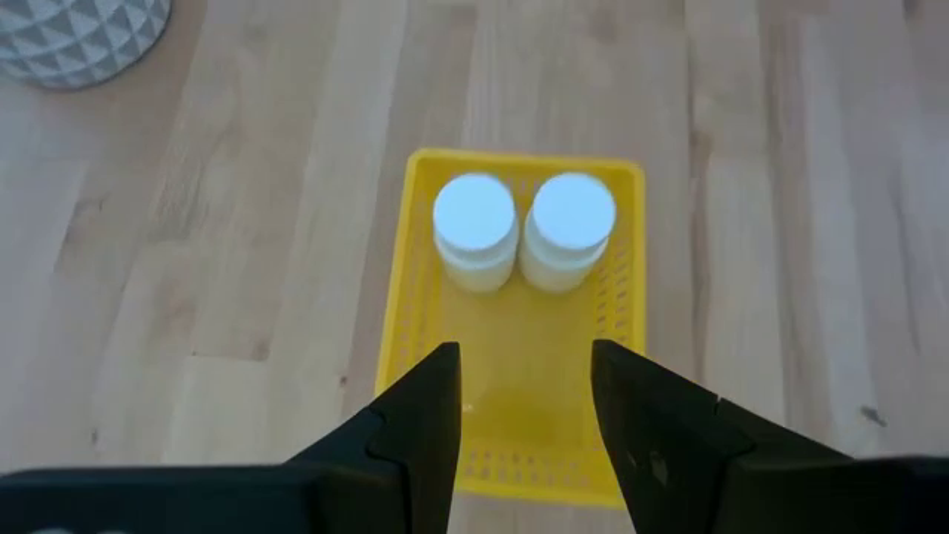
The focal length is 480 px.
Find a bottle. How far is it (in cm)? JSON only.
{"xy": [571, 215], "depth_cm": 20.5}
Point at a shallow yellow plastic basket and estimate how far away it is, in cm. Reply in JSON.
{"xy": [525, 331], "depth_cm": 26.6}
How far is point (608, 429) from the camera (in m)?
0.095
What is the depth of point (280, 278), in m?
0.279
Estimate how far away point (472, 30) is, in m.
0.322
